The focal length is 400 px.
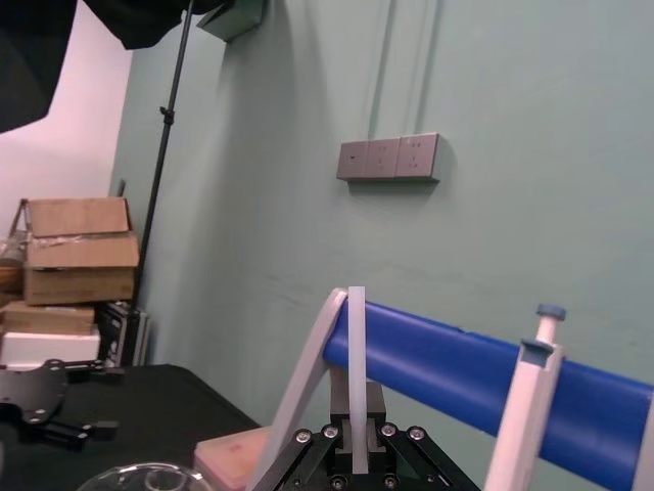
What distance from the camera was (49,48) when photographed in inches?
43.57

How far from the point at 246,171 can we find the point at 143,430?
36.09 inches

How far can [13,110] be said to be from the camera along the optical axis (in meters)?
1.07

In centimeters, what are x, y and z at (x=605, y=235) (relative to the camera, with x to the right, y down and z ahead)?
(40.5, -2.4, 58.8)

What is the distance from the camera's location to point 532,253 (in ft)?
2.16

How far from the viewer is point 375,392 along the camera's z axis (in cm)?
15.8

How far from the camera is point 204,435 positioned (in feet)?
1.99

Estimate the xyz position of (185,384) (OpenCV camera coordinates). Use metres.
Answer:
(-0.283, 0.256, 0.778)

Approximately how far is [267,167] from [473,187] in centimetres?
69.9

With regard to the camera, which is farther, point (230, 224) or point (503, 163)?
point (230, 224)

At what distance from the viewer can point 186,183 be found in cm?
166.7

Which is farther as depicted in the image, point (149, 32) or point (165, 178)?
point (165, 178)

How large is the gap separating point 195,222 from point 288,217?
0.58 metres

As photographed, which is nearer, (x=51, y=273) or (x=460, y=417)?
(x=460, y=417)

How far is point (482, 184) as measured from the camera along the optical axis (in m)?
0.74

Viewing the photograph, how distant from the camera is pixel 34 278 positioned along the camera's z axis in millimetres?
1615

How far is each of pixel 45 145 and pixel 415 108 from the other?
2267mm

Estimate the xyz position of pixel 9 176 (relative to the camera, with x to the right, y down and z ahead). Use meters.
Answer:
(-1.743, -0.410, 2.161)

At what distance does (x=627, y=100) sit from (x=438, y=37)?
0.41 m

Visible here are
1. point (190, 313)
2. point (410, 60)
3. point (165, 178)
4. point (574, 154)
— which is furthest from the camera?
point (165, 178)

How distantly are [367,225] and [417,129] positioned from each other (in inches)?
9.27

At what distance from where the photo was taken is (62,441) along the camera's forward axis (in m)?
0.36

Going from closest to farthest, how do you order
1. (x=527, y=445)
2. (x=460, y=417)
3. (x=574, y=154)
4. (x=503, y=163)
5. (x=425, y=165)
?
(x=527, y=445) → (x=460, y=417) → (x=574, y=154) → (x=503, y=163) → (x=425, y=165)
